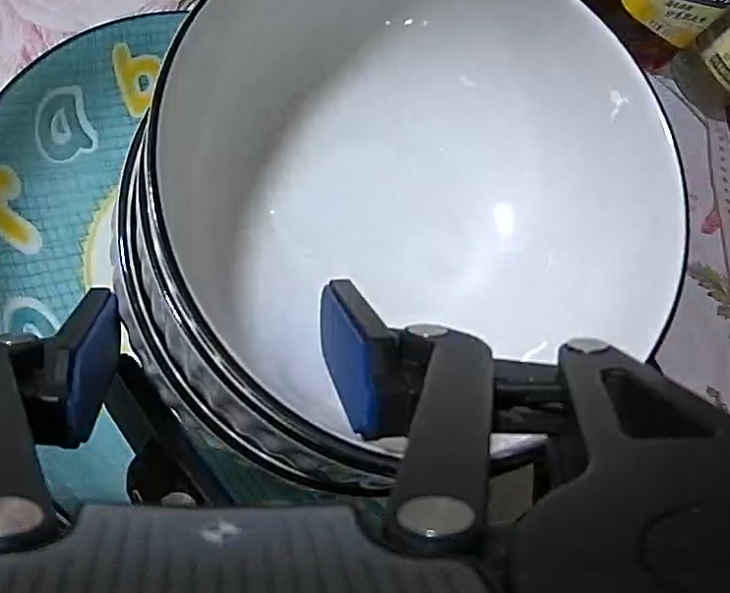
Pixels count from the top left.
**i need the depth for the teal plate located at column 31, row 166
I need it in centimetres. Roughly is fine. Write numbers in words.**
Twenty-one centimetres.

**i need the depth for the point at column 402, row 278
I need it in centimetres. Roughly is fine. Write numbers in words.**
Twenty-one centimetres.

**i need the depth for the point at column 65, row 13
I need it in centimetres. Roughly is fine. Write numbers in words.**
Twenty-seven centimetres.

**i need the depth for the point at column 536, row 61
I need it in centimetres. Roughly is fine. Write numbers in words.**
Nineteen centimetres.

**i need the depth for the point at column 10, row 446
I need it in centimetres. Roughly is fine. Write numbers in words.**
Seven centimetres.

